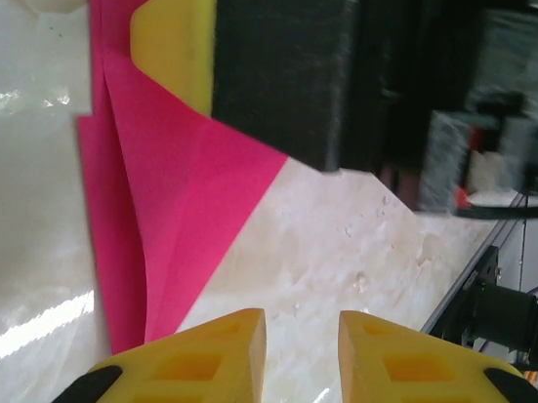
| the pink paper at (x=175, y=180) left-right relation to gripper | left |
| camera-to-pink paper at (x=175, y=180) distance | 13.5 cm |
